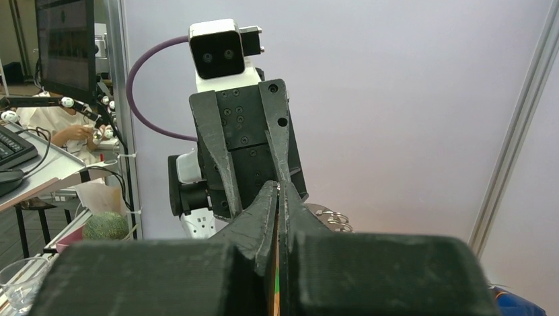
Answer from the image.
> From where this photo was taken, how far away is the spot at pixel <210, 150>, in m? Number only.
0.206
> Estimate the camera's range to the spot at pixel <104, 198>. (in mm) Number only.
850
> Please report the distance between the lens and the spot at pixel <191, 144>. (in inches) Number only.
28.3
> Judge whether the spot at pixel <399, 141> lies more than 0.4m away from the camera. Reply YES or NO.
YES
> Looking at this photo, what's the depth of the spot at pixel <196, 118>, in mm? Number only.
218
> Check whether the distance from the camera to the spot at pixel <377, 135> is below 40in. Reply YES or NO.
YES
